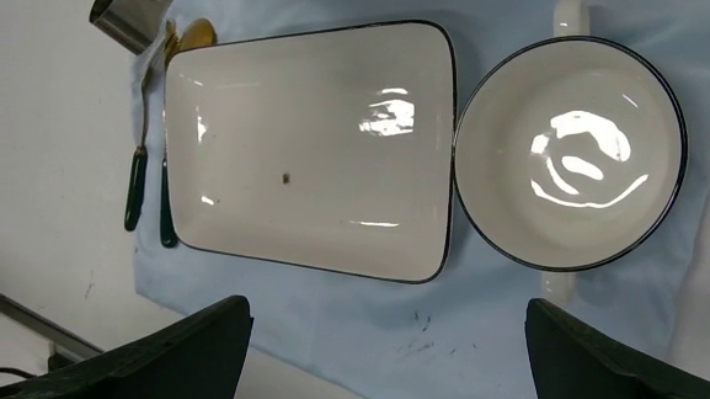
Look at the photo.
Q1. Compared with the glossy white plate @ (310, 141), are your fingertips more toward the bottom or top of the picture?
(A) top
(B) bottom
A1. (B)

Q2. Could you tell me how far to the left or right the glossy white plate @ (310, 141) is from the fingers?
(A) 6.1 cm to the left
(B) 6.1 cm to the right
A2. (A)

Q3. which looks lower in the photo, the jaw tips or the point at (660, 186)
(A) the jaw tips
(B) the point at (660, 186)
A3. (A)

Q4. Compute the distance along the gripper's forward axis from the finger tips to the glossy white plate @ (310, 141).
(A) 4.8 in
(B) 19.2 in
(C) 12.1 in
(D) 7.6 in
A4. (D)

